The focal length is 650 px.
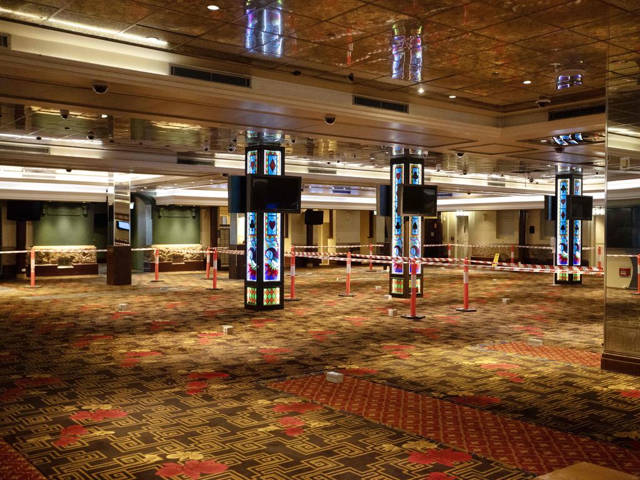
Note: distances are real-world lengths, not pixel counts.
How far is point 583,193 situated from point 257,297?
42.4 feet

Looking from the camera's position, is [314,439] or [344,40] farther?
[344,40]

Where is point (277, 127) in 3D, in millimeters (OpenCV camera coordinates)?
(-592, -1582, 9078)

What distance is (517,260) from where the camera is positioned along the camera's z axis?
25578 millimetres

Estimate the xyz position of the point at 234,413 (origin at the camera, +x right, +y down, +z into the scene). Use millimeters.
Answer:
(-641, 1302, 4859)

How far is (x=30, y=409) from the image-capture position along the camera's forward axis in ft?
16.2

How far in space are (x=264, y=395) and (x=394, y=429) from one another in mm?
1341

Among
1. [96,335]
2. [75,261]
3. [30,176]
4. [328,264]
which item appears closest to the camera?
[96,335]

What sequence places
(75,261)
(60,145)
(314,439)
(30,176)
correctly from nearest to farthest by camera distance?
(314,439), (60,145), (30,176), (75,261)

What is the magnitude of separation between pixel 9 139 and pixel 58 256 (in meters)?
9.34

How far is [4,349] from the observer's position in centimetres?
739

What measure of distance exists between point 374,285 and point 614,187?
9979 millimetres

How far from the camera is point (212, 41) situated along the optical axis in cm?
618

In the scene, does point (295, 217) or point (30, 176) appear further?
point (295, 217)

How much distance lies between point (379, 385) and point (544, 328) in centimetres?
436

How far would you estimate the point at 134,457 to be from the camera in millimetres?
3908

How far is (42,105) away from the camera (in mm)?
7395

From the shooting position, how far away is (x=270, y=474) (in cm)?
366

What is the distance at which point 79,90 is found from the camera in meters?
6.70

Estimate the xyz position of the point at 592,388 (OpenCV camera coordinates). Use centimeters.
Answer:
(239, 131, 569)

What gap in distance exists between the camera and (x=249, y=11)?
5.30 meters

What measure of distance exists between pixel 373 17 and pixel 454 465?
361 centimetres

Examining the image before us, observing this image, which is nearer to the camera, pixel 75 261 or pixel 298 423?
pixel 298 423
